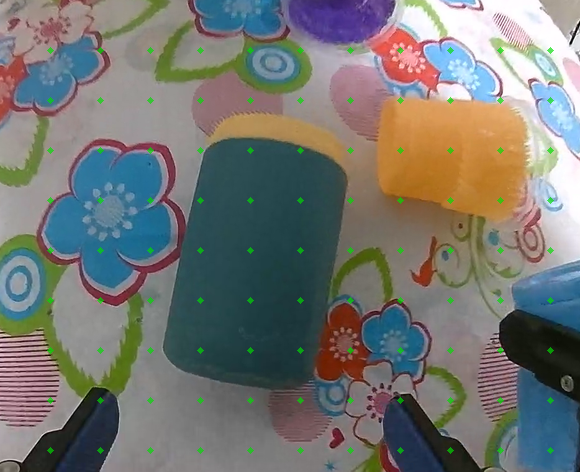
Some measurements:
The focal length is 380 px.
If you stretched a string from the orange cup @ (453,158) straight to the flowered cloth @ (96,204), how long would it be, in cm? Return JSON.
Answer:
{"answer_cm": 18.8}
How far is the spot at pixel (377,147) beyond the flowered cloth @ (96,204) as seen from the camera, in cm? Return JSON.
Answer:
{"answer_cm": 3.5}
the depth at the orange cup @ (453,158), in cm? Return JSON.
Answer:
{"answer_cm": 17.1}
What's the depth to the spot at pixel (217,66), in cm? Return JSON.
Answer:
{"answer_cm": 23.0}
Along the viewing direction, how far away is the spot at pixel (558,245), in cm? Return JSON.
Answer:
{"answer_cm": 23.2}
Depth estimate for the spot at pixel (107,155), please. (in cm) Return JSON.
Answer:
{"answer_cm": 20.2}
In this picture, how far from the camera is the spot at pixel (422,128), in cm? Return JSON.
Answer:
{"answer_cm": 17.3}
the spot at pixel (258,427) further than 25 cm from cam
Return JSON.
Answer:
{"answer": false}
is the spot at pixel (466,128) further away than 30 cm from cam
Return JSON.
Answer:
{"answer": false}
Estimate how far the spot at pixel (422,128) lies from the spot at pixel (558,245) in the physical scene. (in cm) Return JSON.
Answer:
{"answer_cm": 15.7}
